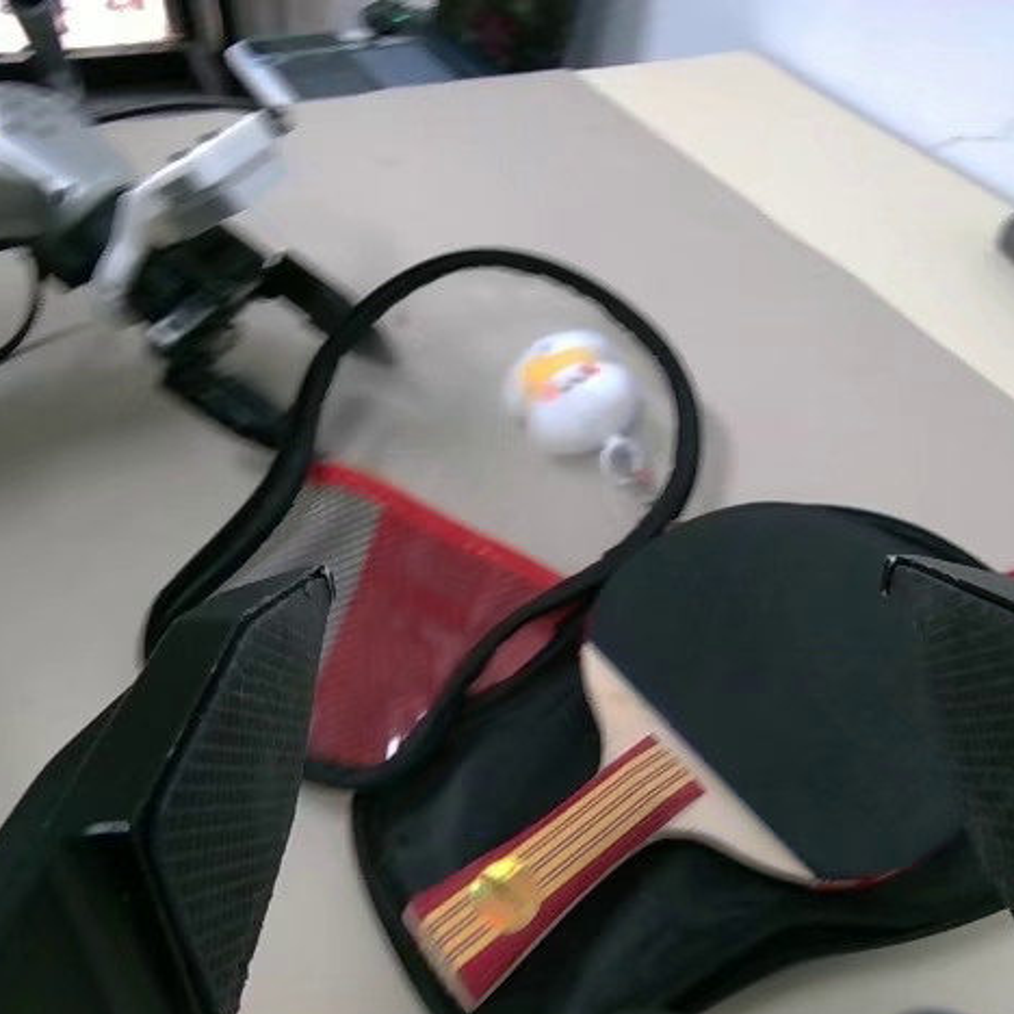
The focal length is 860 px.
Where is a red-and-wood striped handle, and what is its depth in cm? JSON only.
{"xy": [479, 919], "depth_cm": 23.9}
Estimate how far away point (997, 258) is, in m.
0.58
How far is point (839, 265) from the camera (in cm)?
55.5
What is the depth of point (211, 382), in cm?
37.8
